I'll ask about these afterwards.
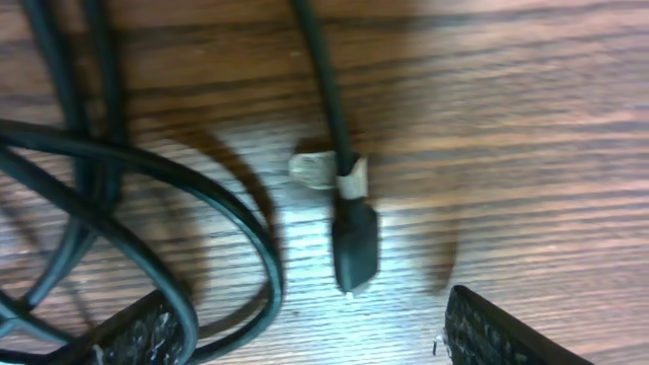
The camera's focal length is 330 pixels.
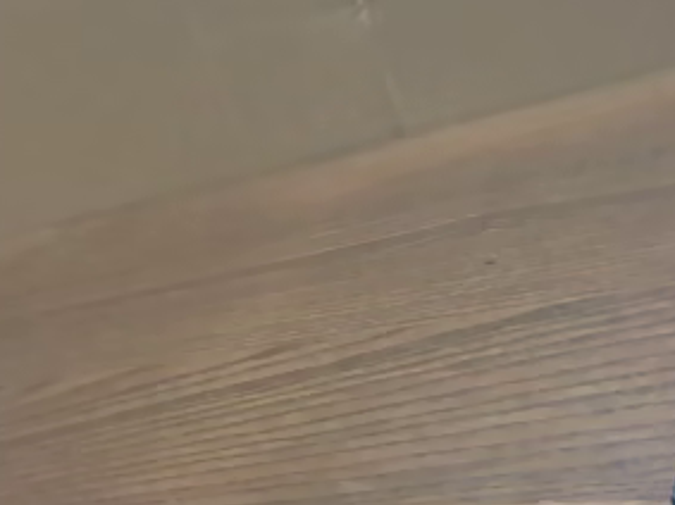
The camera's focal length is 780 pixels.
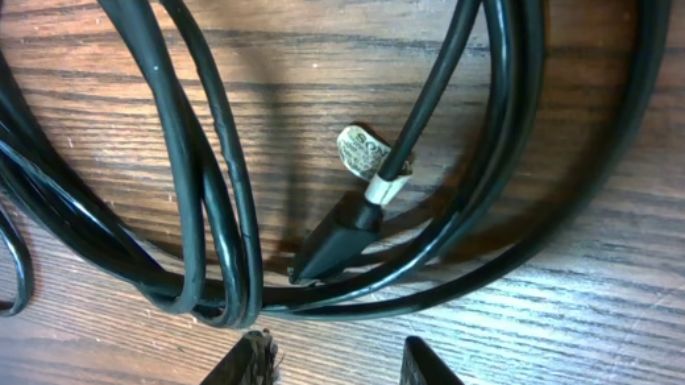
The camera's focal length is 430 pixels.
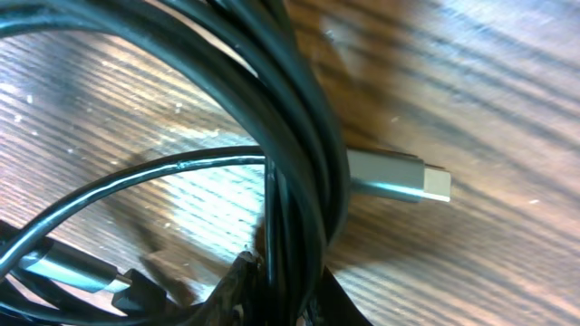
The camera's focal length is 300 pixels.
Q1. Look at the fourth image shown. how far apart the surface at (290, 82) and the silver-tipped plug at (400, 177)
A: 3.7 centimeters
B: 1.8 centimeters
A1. A

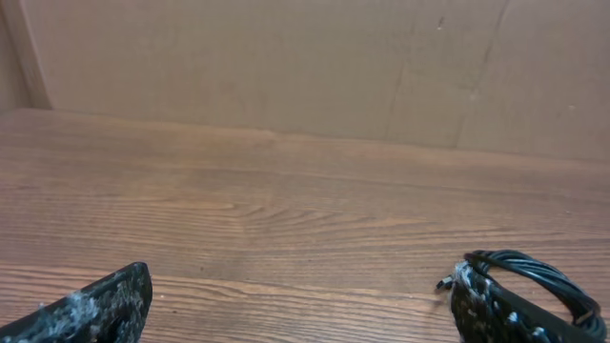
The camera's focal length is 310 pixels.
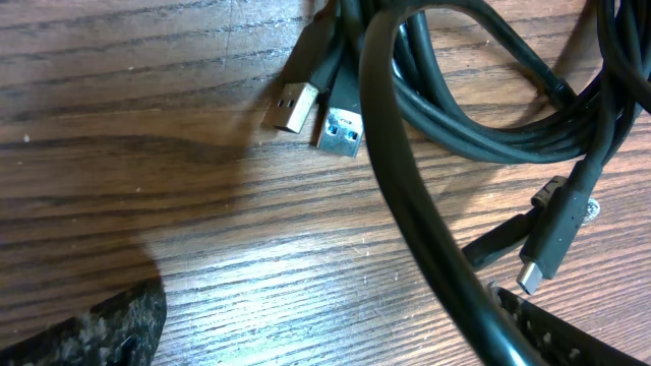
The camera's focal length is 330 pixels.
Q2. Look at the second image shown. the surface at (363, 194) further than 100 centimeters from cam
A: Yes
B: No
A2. B

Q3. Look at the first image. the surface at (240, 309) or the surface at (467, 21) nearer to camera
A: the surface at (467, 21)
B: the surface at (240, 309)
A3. A

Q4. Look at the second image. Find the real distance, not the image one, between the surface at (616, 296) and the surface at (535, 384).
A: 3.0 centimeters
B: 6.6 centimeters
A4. B

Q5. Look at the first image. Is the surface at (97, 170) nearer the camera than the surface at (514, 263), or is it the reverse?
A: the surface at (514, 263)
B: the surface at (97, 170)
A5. B

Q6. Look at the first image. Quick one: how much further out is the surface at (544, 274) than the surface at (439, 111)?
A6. 2.9 centimeters

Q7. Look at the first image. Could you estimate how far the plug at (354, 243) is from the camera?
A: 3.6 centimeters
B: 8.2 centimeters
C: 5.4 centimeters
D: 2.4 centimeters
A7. B

